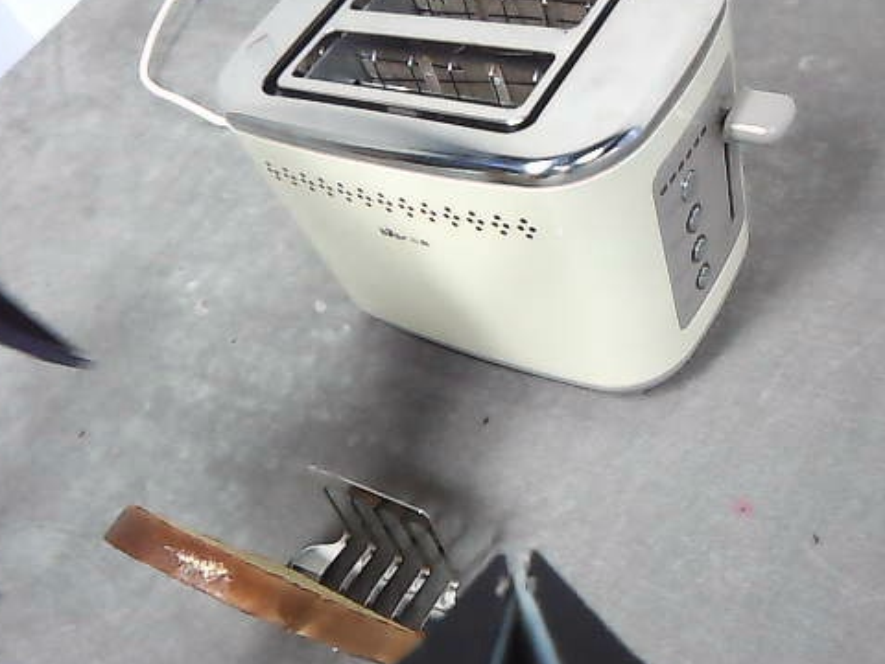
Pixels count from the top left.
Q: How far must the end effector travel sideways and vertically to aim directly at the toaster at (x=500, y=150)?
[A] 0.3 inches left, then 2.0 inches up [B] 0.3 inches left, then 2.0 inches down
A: A
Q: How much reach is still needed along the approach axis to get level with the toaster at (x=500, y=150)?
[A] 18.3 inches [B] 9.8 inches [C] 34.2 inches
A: B
